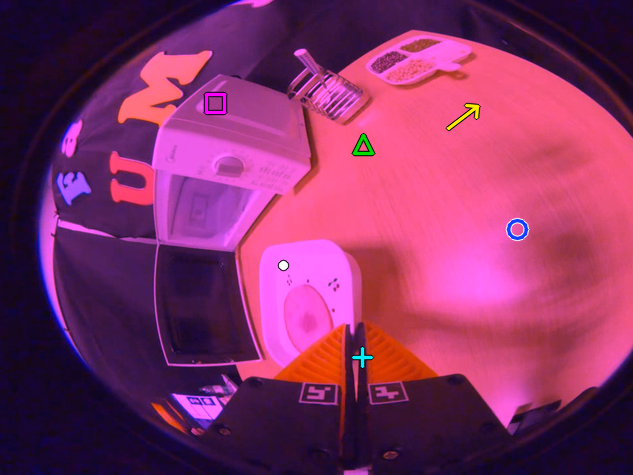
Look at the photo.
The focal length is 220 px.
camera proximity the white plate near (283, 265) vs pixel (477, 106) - pixel (477, 106)
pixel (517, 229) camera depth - 0.101 metres
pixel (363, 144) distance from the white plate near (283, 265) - 0.204 metres
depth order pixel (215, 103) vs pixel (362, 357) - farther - pixel (215, 103)
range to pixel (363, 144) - 0.247 metres
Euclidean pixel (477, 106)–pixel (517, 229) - 0.150 metres
